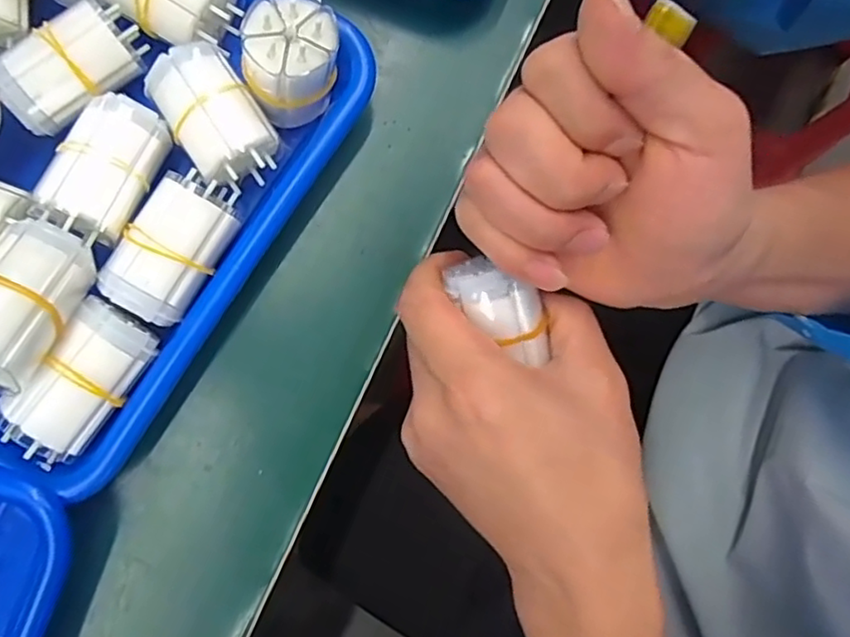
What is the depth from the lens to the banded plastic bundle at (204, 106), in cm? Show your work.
Opposite edges: (172, 47), (263, 184)
Real span parallel to the image plane ≈ 7.3 cm
Span in pixels = √((263 − 172)² + (184 − 47)²) = 164 px
Focal length ≈ 640 px
Distance from the camera = focal length × real span / span in pixels = 640 × 7.3 / 164 = 28.5 cm
